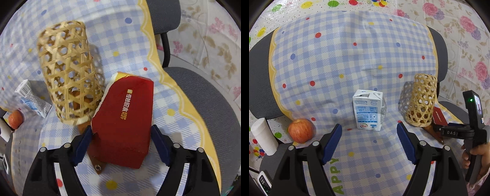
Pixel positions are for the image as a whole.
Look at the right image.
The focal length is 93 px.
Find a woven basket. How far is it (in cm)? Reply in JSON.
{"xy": [422, 100], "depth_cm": 21.1}
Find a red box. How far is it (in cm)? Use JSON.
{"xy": [440, 116], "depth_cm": 24.9}
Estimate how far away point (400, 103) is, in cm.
32.2
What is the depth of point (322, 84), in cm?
19.4
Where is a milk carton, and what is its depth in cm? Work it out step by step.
Location: (368, 110)
Edge pixels: (353, 109), (385, 111)
Span in the image = sqrt((385 - 353)^2 + (111 - 109)^2) = 32 px
Actual span: about 7.9 cm
Distance from the camera = focal length * actual span / span in the image = 93 * 7.9 / 32 = 23.0 cm
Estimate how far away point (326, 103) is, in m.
0.223
